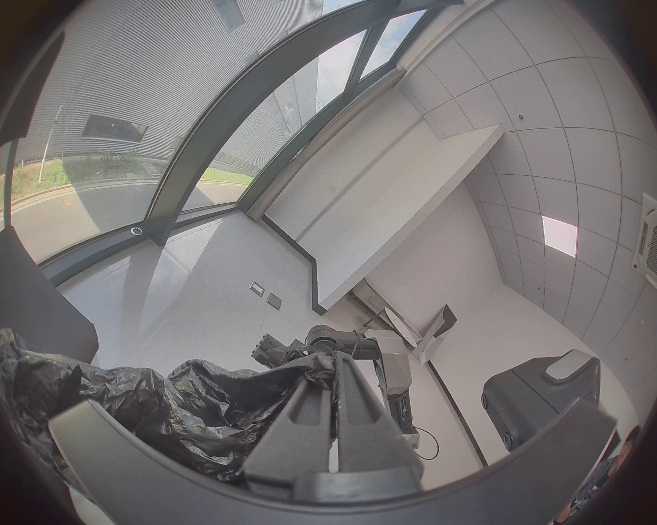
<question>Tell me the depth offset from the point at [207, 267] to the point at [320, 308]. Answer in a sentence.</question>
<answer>Seen from the camera, the point at [320, 308] lies further off than the point at [207, 267] by about 0.71 meters.</answer>
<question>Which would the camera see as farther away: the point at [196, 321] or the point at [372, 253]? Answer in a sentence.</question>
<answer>Of the point at [196, 321] and the point at [372, 253], the camera is farther from the point at [372, 253].</answer>
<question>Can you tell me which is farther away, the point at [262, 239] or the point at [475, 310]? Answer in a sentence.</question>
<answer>From the camera's viewpoint, the farther of the point at [262, 239] and the point at [475, 310] is the point at [475, 310].</answer>
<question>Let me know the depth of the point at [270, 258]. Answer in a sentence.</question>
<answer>Along the camera's viewing axis, the point at [270, 258] is 1.85 meters out.</answer>
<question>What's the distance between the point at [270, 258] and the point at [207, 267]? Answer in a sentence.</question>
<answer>The point at [207, 267] lies at a distance from the point at [270, 258] of about 0.84 meters.</answer>
